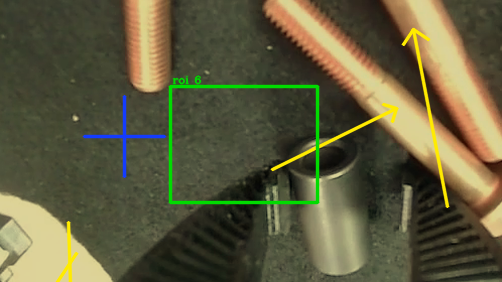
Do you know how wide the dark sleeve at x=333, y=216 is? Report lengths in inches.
0.8 inches

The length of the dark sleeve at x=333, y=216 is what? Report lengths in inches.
1.6 inches

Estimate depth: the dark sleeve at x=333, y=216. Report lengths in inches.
4.8 inches

